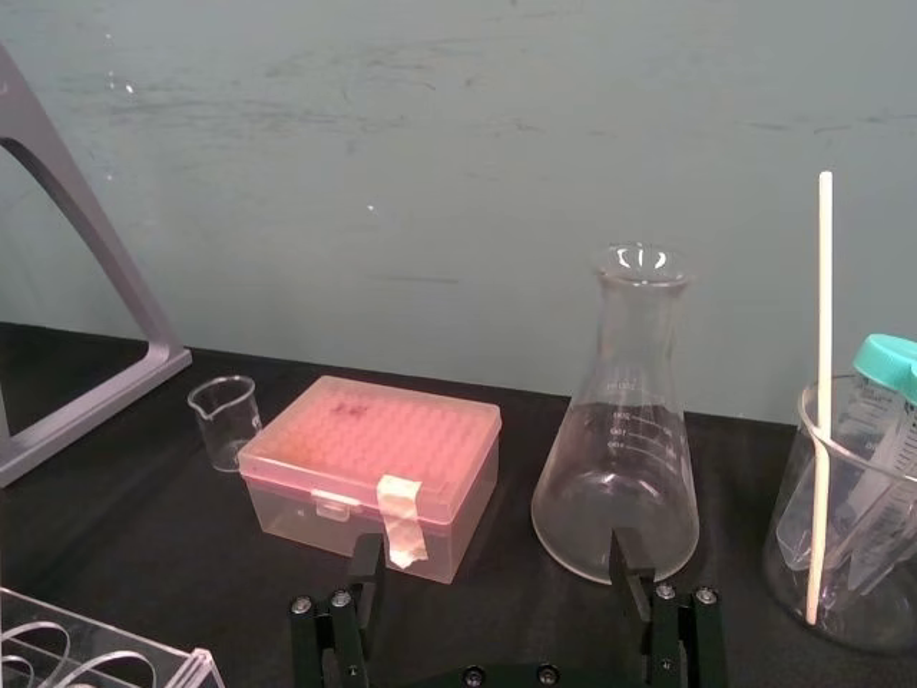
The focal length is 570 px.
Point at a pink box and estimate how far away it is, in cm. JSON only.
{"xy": [361, 457], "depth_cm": 28.1}
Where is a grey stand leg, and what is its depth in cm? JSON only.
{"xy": [30, 136], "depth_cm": 33.4}
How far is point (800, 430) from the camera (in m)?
0.239
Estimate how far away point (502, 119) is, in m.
0.583
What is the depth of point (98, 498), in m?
0.334
